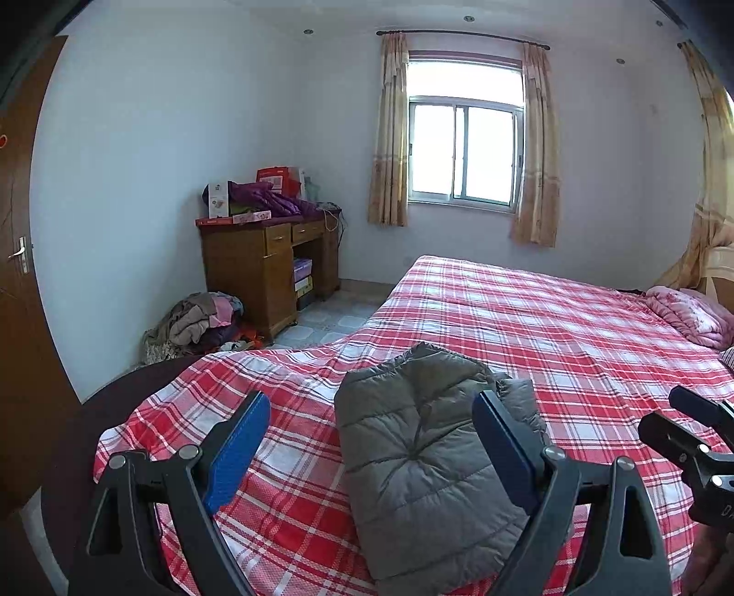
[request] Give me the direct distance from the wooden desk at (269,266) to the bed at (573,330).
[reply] about 151.4 cm
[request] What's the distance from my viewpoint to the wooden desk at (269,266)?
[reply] about 155.1 cm
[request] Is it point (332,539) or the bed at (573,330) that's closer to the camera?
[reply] point (332,539)
